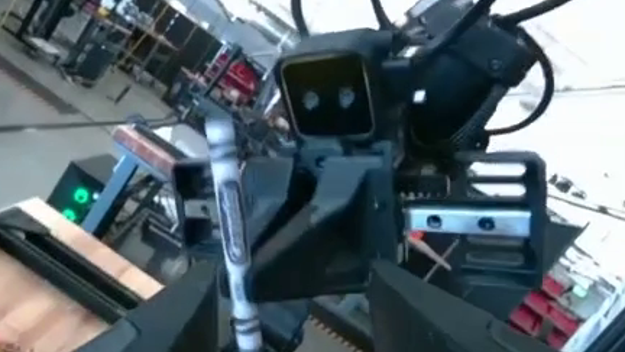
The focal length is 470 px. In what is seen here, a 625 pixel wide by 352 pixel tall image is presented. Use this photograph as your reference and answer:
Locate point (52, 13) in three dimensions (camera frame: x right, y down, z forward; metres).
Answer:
(-2.969, -1.861, 5.121)

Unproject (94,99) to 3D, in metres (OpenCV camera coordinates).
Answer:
(-2.479, -0.877, 5.124)

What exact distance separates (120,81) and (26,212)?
5.258 meters

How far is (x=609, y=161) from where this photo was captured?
12.009 ft

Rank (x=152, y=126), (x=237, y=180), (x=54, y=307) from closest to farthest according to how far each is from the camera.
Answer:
(x=237, y=180), (x=54, y=307), (x=152, y=126)

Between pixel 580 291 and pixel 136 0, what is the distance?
5170mm

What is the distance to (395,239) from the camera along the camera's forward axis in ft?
0.651

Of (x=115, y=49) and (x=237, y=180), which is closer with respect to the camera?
(x=237, y=180)

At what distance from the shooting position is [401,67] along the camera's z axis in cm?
23.6

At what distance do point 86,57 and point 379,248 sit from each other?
5910mm

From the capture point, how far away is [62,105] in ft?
14.306

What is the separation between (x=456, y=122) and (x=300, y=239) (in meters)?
0.134

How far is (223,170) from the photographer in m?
0.143

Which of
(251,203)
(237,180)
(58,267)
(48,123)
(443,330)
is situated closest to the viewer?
(443,330)

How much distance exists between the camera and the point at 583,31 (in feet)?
11.767

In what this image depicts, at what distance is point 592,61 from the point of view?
3.740 m

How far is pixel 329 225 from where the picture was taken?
18.6 cm

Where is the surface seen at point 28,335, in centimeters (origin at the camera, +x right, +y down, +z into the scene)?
(-30.5, 17.1, 46.1)

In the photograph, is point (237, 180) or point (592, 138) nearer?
point (237, 180)

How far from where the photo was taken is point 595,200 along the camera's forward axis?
146.31 inches

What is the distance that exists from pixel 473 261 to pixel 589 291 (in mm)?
4131

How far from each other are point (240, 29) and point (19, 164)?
318.9 cm

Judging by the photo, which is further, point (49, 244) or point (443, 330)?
point (49, 244)
